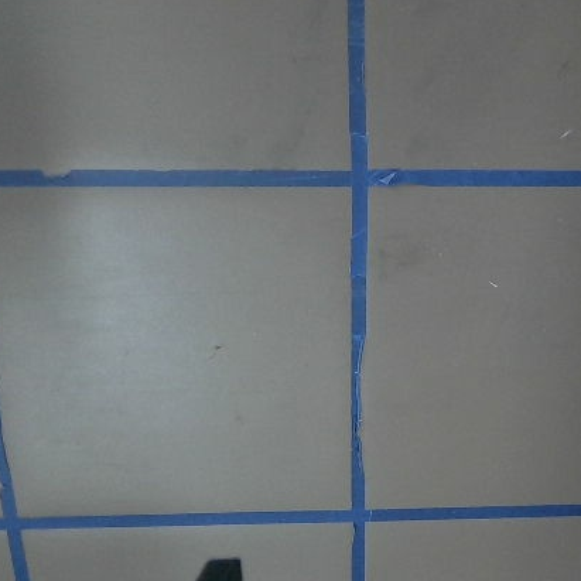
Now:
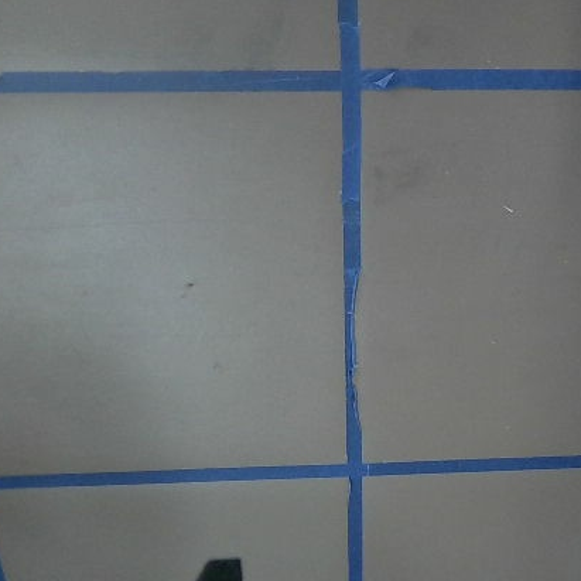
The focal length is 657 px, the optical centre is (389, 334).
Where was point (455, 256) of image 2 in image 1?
[448, 324]
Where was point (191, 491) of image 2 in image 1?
[210, 533]
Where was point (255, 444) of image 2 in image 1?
[269, 490]
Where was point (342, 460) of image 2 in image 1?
[347, 506]
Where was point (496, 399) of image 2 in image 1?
[486, 451]
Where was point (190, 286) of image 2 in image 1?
[217, 348]
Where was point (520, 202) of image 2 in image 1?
[504, 279]
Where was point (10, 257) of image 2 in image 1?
[65, 323]
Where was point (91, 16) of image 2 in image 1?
[146, 126]
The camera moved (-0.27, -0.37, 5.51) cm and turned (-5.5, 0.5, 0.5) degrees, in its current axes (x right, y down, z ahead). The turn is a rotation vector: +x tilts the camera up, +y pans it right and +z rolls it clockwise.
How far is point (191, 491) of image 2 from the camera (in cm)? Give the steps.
In image 1: (210, 533)
Lens distortion: small
Without the rotation = (210, 533) rotated by (5.5, -0.5, -0.5) degrees = (210, 468)
Disparity in y = 468 - 491 = -23 px
Pixels from centre = 468 - 334 = 134 px
Depth = (focal length · move down - pixels from centre · move ahead) / disparity = (657 · (-0.37) - 134 · 5.51) / (-23) = (-243.09 - 738.34) / (-23) = -981.43 / (-23) = 42.7 cm
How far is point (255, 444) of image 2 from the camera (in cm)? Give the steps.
In image 1: (269, 490)
Lens distortion: small
Without the rotation = (269, 490) rotated by (5.5, -0.5, -0.5) degrees = (266, 426)
Disparity in y = 426 - 444 = -18 px
Pixels from centre = 426 - 334 = 92 px
Depth = (focal length · move down - pixels from centre · move ahead) / disparity = (657 · (-0.37) - 92 · 5.51) / (-18) = (-243.09 - 506.92) / (-18) = -750.01 / (-18) = 41.7 cm
